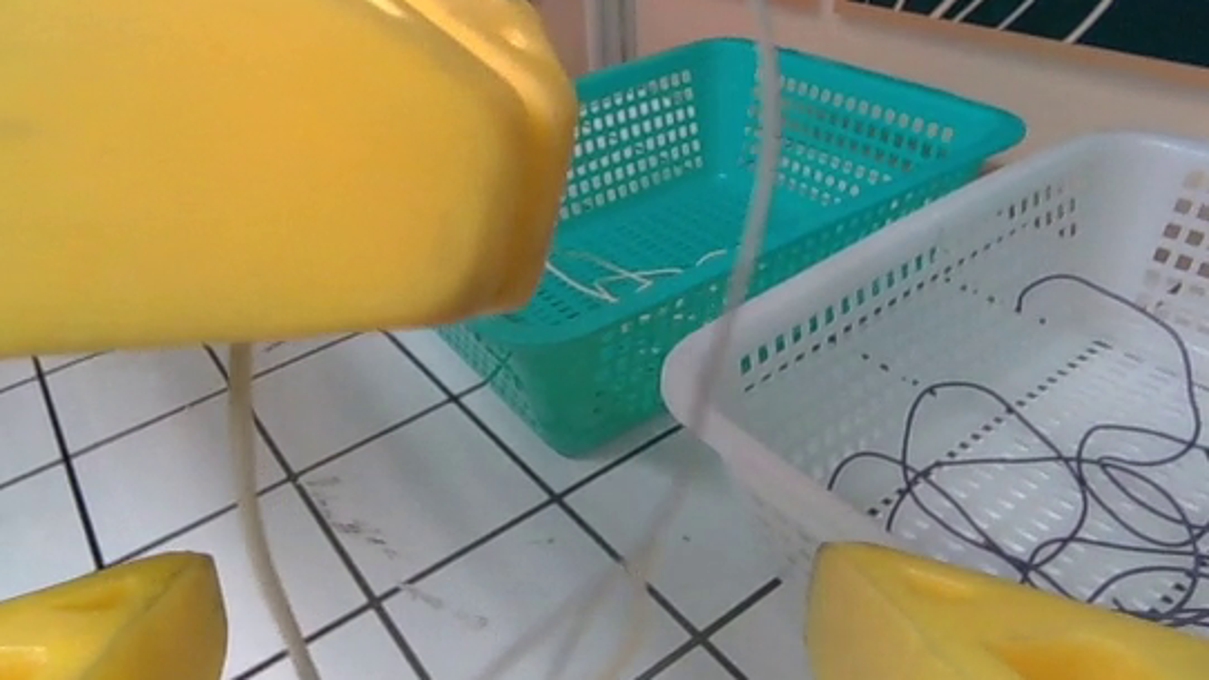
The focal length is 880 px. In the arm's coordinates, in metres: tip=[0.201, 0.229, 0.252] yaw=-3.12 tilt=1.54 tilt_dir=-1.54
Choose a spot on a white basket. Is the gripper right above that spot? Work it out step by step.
White basket: pixel (908, 311)
Where the gripper would land: (514, 595)
Error right in the image ≈ 0.178 m
Error up in the image ≈ 0.295 m
Image right, in the arm's axes = (cos(yaw), sin(yaw)) = (cos(-3.12), sin(-3.12)) = (-1.000, -0.022)
Image up, in the arm's axes = (-sin(yaw), cos(yaw)) = (0.022, -1.000)
Move = error right * image right + error up * image up = 0.178 * (-1.000, -0.022) + 0.295 * (0.022, -1.000) = (-0.172, -0.299) m
New position = tip + move = (0.201, 0.229) + (-0.172, -0.299) = (0.029, -0.070) m
Distance to move = sqrt((-0.172)^2 + (-0.299)^2) = 0.345 m
Lined up (within 0.02 m)? 0.345 >= 0.02, so no
